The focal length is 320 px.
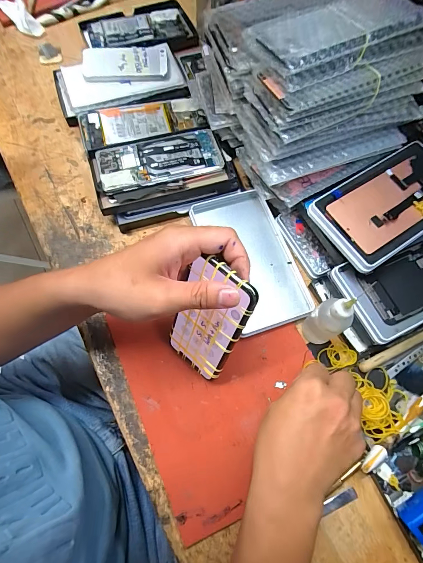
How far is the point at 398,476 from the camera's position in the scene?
0.310 m

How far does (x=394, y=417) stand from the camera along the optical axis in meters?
0.328

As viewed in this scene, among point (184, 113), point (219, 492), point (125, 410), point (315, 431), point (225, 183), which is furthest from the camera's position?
point (184, 113)

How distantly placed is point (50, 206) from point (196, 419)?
33.4cm

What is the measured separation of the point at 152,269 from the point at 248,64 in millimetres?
271

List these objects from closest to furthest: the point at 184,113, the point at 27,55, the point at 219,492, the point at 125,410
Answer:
1. the point at 219,492
2. the point at 125,410
3. the point at 184,113
4. the point at 27,55

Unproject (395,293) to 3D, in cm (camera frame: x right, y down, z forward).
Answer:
(21.3, 1.7, 36.3)

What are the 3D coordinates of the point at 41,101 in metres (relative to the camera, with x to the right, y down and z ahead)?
(-0.256, -0.266, 0.507)

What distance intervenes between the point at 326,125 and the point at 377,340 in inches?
9.44

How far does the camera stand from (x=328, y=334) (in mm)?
336

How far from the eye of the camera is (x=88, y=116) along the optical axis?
464 mm

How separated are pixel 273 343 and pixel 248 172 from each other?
228mm

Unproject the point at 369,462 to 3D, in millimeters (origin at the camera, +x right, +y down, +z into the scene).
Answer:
(157, 180, 295)

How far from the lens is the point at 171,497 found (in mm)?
297

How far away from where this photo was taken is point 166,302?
0.241 meters

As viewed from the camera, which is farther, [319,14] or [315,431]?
[319,14]

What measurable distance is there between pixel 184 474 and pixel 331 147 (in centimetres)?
40.5

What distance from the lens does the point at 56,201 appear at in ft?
1.441

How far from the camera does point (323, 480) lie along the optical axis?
238mm

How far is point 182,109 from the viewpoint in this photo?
1.600 feet

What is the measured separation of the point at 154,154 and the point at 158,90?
13.5cm

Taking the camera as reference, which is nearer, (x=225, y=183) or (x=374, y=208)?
(x=374, y=208)

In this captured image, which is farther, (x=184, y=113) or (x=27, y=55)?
(x=27, y=55)
